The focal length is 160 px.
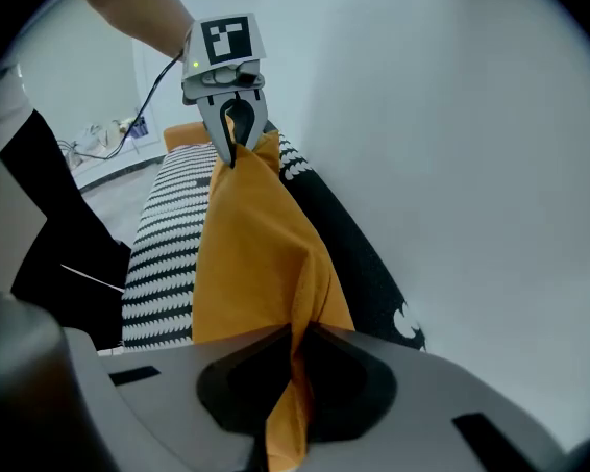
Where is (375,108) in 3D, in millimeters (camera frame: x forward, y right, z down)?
(228, 146, -238)

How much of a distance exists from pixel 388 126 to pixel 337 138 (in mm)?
141

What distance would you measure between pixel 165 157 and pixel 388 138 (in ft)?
4.072

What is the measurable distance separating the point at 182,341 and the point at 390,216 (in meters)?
0.587

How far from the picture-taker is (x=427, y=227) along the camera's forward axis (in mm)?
189

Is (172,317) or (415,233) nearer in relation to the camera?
(415,233)

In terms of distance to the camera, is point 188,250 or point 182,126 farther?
point 182,126

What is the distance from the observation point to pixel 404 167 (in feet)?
0.675

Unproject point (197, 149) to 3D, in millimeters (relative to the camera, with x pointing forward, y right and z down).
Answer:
(923, -669, -593)

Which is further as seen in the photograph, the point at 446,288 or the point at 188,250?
the point at 188,250

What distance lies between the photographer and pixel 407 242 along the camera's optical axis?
0.225 metres

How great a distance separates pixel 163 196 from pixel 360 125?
81.4cm

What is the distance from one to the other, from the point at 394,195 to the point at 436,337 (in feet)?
0.834

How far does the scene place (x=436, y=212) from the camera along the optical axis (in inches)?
6.88

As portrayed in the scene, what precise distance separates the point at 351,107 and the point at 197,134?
48.28 inches

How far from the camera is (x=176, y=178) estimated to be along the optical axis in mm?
687

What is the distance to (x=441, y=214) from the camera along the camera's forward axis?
0.551 feet

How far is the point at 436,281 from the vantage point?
182 mm

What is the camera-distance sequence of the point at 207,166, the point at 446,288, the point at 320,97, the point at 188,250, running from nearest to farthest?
the point at 446,288 < the point at 320,97 < the point at 188,250 < the point at 207,166

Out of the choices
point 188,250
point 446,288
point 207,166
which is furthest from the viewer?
point 207,166

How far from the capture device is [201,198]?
0.638 metres

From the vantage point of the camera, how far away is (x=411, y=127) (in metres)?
0.182

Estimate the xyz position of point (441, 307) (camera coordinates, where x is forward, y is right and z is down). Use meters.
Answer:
(0.173, 0.225, 0.110)
